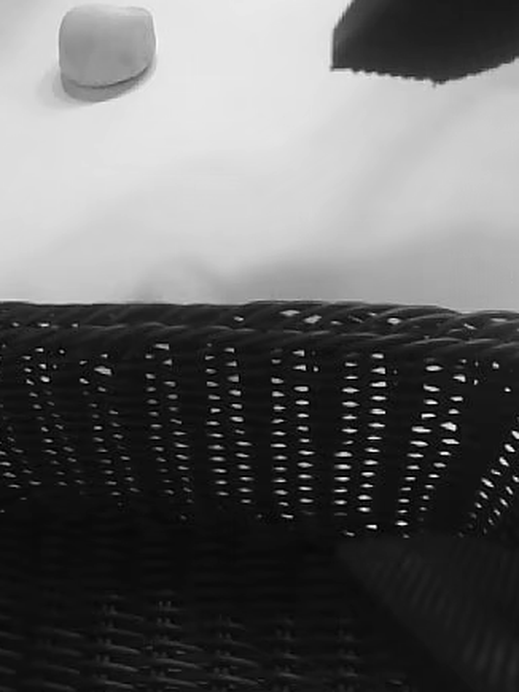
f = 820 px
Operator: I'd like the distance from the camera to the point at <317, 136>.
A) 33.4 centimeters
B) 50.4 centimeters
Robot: B)
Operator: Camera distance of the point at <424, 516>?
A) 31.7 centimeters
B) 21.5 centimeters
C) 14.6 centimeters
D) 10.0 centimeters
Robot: A)
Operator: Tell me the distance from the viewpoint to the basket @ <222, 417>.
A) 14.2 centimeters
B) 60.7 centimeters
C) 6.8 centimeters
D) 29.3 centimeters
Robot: D)
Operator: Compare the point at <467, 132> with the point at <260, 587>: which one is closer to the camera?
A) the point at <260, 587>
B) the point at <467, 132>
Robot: A)
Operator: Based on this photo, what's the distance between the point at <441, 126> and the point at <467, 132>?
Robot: 1.5 centimeters.
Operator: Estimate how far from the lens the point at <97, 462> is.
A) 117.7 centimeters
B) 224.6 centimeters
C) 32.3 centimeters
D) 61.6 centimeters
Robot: C)
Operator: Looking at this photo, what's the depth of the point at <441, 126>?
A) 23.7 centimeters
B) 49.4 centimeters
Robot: B)
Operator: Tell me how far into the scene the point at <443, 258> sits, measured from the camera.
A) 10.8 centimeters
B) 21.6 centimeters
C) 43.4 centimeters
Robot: C)
